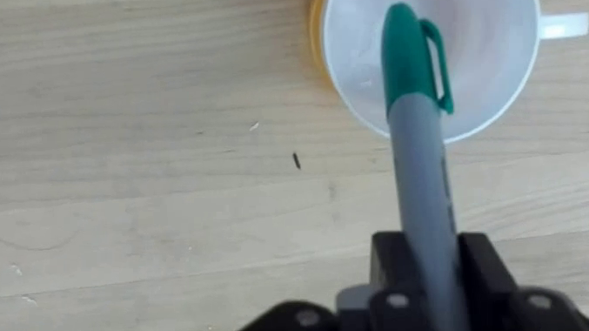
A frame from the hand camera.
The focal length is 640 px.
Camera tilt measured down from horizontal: 76°
